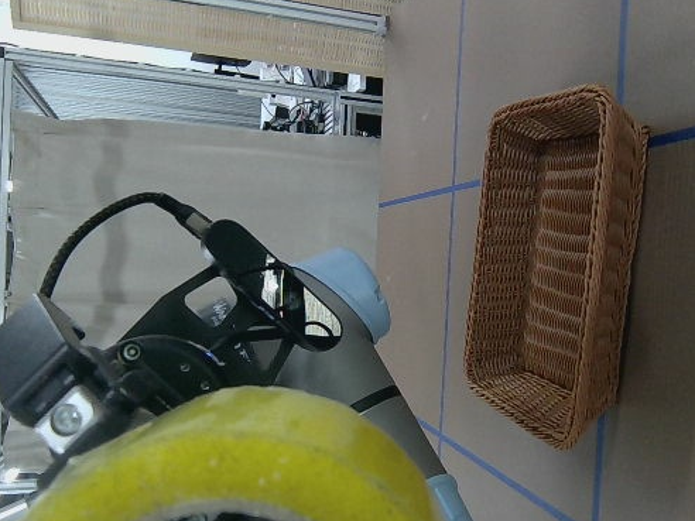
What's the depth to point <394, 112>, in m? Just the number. 1.35
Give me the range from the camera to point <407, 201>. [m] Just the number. 1.25
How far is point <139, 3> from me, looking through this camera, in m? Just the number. 1.76
